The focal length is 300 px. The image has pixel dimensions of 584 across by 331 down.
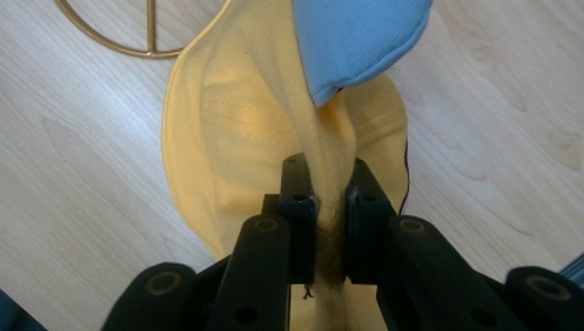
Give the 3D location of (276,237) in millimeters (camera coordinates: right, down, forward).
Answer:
(-3, 16, 68)

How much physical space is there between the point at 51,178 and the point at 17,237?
0.057 metres

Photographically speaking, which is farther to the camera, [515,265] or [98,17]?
[515,265]

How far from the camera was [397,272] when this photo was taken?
0.220 ft

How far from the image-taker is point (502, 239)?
0.248 m

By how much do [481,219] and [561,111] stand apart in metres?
0.105

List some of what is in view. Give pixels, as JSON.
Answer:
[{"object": "yellow hat", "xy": [276, 124]}]

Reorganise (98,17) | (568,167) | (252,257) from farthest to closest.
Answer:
(568,167)
(98,17)
(252,257)

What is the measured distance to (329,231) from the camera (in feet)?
0.279

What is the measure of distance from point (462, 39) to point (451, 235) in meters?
0.155

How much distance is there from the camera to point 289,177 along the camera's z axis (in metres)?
0.091

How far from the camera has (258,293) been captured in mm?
52

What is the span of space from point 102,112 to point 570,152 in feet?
1.216

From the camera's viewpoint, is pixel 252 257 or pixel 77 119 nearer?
pixel 252 257

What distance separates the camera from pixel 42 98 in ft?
0.736

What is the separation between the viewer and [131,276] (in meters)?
0.244

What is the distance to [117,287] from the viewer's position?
24.5cm

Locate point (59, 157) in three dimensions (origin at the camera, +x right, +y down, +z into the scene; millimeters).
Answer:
(-180, -6, 230)
